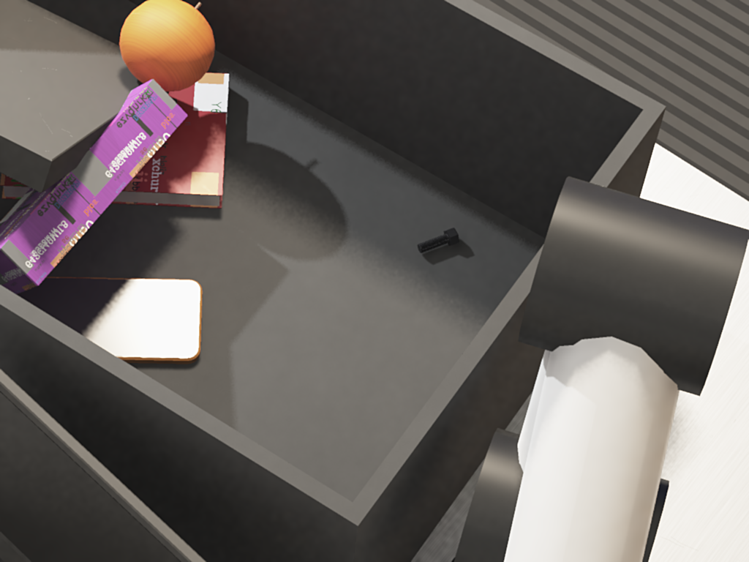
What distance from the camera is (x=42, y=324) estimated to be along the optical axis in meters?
1.550

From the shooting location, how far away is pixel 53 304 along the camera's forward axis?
1799mm

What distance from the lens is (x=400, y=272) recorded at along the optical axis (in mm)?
1843

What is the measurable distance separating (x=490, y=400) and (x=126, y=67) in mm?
421

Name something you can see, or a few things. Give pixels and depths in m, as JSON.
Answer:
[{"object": "box", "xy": [83, 189], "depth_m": 1.745}]

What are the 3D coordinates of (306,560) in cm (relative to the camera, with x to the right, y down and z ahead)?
(-4.5, 18.8, 157.7)

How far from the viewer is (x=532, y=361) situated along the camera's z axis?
1.733 m

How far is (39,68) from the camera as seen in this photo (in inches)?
70.83

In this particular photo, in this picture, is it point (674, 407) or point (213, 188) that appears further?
point (213, 188)

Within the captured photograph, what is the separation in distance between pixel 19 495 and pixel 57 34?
0.417 meters

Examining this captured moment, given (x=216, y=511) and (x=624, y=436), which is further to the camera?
(x=216, y=511)

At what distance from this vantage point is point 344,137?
1.907 metres

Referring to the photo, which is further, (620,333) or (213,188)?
(213,188)

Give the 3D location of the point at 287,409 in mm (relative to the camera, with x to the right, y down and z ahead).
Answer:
(-66, 97, 1774)

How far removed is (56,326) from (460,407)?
0.901 ft

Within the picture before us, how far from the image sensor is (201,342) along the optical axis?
1.799m

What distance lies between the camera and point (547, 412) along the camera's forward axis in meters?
1.461

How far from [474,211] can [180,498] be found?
15.31 inches
